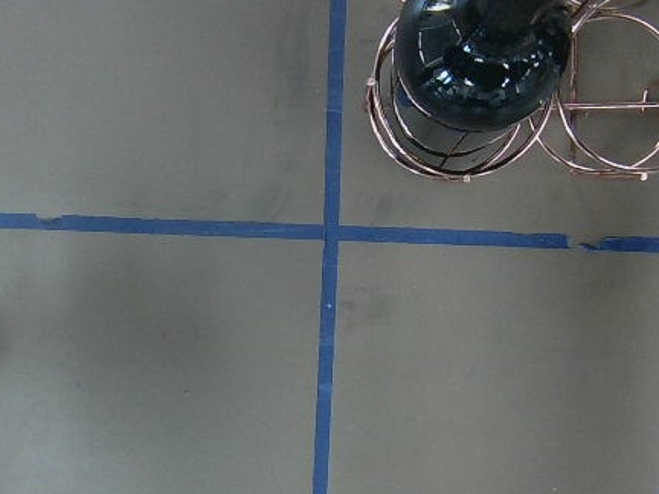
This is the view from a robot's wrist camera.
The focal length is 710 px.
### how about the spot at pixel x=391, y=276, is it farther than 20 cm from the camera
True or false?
true

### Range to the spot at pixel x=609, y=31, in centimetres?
The camera is 43.9 cm from the spot at pixel x=609, y=31.

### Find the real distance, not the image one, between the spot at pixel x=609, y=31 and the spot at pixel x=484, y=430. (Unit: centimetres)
I get 26.8 cm.

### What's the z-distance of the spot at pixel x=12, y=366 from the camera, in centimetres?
Close to 47.2 cm.

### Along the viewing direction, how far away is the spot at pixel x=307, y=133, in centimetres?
45.0 cm, roughly.

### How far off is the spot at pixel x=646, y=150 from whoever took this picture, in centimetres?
It's roughly 44.4 cm from the lens.

